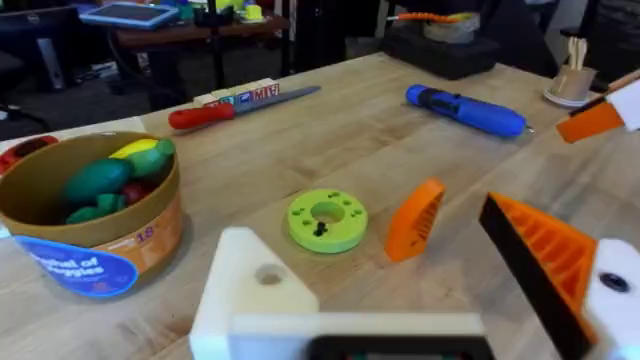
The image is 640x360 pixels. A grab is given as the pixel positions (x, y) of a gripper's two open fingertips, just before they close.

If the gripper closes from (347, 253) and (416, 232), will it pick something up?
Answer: No

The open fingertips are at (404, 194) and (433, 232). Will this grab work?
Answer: Yes

